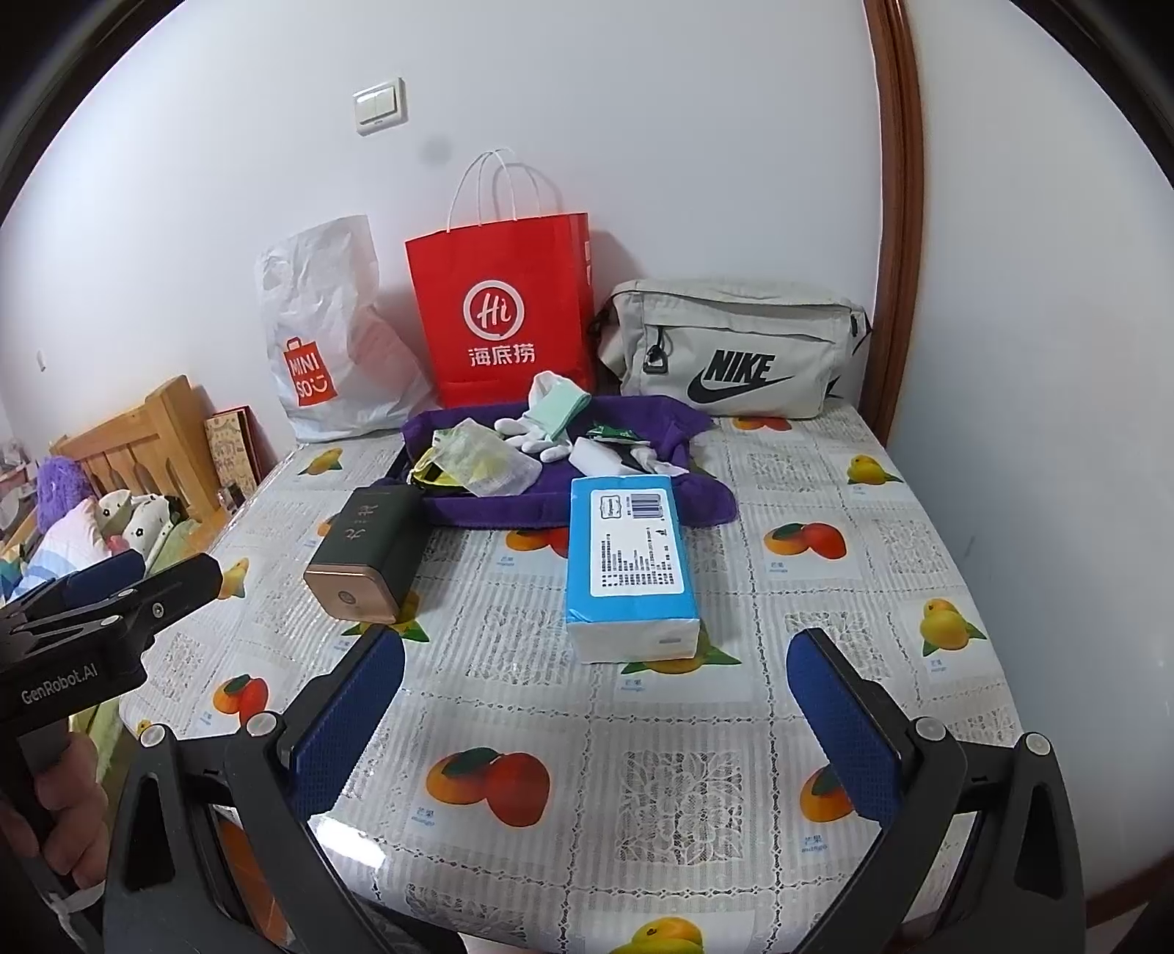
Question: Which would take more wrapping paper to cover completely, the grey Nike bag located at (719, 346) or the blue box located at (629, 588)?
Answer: The grey Nike bag.

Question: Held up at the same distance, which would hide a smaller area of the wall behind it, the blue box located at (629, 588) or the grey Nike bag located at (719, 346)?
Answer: The blue box.

